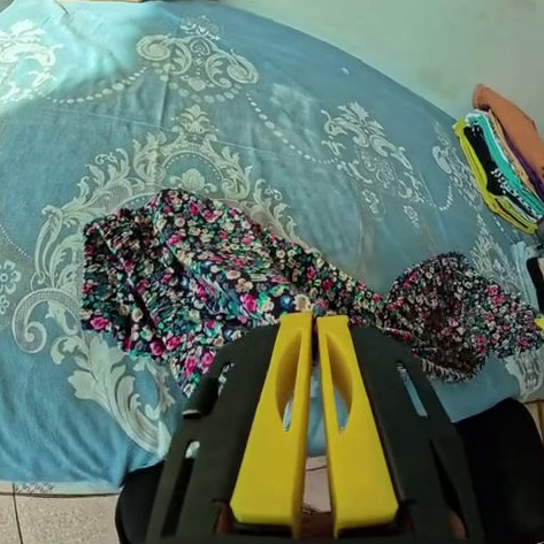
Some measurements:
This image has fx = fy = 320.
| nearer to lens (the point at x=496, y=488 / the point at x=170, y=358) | the point at x=170, y=358 |
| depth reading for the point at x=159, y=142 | 459 mm |
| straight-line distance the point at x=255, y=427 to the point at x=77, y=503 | 900 mm |
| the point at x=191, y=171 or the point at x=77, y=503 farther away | the point at x=77, y=503 |
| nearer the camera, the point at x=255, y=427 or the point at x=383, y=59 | the point at x=255, y=427 |
